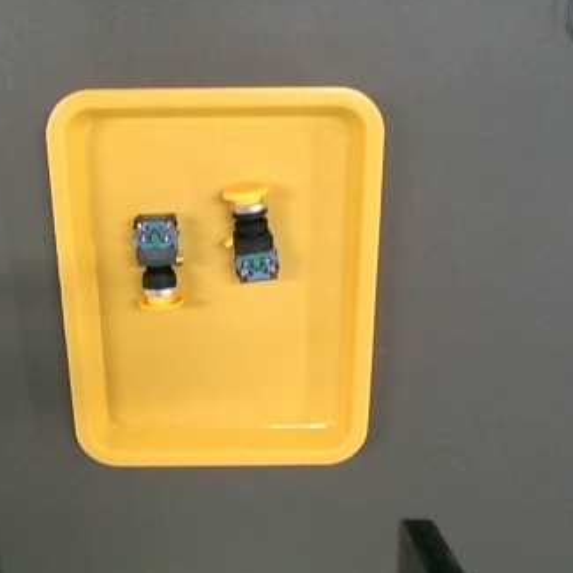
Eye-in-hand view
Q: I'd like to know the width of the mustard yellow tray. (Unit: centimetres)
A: 26.4 cm
